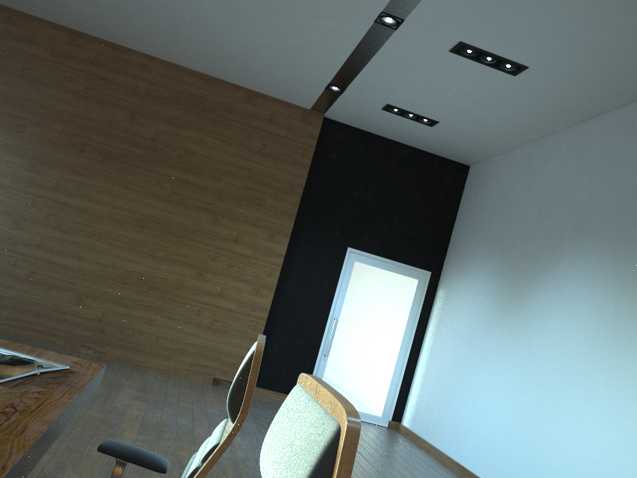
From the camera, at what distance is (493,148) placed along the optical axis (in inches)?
331

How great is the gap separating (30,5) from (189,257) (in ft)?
11.0

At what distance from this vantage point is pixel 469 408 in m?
7.28

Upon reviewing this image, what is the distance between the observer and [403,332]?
30.1 ft

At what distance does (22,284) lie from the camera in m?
8.22

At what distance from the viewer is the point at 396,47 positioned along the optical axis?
6.32 meters

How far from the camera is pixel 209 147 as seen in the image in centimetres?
872

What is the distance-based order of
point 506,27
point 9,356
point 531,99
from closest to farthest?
point 9,356 → point 506,27 → point 531,99

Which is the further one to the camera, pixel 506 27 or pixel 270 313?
pixel 270 313

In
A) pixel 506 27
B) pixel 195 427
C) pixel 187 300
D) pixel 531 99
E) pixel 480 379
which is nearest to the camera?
pixel 506 27

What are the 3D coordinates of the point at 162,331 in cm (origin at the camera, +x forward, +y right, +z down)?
(849, -192, 114)

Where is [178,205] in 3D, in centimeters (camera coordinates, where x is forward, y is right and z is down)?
(861, -173, -41)

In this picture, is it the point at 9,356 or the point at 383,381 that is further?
the point at 383,381

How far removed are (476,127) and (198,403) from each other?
14.1ft

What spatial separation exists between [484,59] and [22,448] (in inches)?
215

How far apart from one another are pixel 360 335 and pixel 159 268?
8.95 ft

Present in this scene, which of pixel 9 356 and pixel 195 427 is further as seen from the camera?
pixel 195 427

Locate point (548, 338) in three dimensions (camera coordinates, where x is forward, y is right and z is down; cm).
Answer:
(616, 209, 90)

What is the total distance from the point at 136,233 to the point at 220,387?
2.16 m

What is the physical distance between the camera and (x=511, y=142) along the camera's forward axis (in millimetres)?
7981

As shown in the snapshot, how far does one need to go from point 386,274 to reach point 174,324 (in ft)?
9.31

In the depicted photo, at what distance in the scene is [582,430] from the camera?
5264 millimetres

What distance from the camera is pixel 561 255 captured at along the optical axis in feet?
21.0
